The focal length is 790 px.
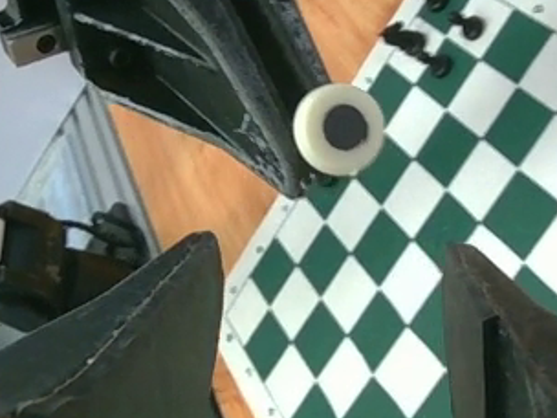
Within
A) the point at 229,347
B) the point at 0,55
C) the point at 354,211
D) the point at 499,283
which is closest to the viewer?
the point at 499,283

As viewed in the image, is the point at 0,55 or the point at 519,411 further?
the point at 0,55

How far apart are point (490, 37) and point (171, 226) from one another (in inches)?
13.39

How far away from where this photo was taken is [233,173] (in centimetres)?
64.3

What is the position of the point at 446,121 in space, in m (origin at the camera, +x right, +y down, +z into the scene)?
(0.104, -0.054, 0.476)

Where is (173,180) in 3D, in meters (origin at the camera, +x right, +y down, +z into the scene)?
(-0.092, -0.026, 0.716)

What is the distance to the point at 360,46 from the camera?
0.562 meters

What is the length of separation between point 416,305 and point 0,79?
597 millimetres

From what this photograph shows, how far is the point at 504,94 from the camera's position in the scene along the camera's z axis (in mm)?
447

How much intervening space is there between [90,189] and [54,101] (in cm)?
14.5

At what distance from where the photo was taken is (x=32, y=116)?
3.015 ft

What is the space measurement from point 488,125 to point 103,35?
286 millimetres

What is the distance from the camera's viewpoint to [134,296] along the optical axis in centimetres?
11.6

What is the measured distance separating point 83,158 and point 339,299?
0.452 m

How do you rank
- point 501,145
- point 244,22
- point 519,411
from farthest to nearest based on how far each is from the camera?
1. point 501,145
2. point 244,22
3. point 519,411

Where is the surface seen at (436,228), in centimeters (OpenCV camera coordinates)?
(9.5, 1.1, 46.1)

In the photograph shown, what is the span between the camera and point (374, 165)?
1.693 feet

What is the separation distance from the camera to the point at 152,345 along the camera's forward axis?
0.340 ft

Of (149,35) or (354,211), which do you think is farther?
(354,211)

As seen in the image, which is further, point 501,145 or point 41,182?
point 41,182

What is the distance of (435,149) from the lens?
0.478 metres

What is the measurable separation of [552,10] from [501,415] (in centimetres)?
39.9

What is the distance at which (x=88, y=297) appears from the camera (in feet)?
2.164
